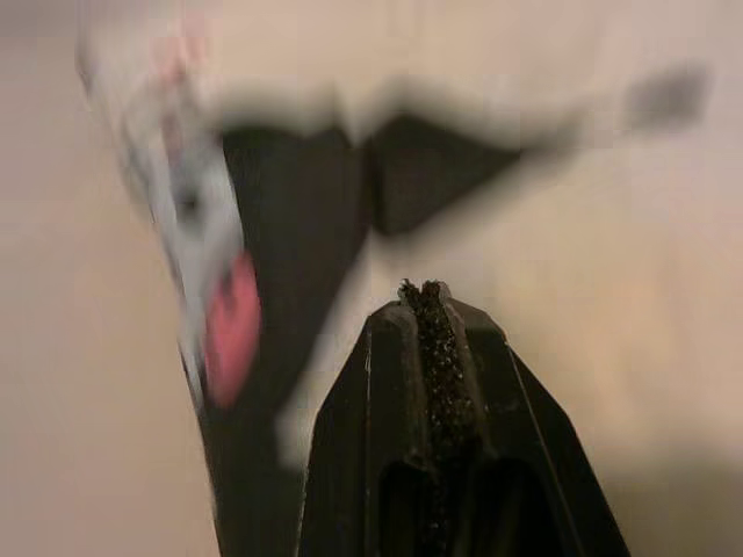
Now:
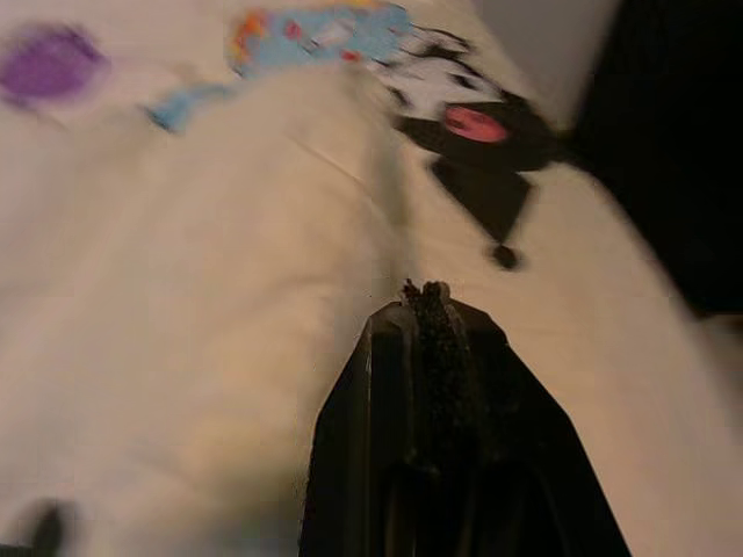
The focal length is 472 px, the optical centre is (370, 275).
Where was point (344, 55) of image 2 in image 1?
out of view
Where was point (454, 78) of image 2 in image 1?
out of view
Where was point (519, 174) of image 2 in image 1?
out of view
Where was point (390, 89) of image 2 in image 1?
out of view
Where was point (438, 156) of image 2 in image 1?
out of view
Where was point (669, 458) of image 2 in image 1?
out of view
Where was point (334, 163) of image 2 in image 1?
out of view
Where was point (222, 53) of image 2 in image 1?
out of view
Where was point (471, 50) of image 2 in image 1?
out of view
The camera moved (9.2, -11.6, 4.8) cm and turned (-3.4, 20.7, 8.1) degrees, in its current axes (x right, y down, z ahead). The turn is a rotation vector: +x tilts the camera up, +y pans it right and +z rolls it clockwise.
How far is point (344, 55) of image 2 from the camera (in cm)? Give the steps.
Same point in image 1: out of view, so can't triangulate
Depth ≈ 32.9 cm
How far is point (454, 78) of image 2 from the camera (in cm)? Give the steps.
Same point in image 1: out of view, so can't triangulate
Depth ≈ 32.2 cm
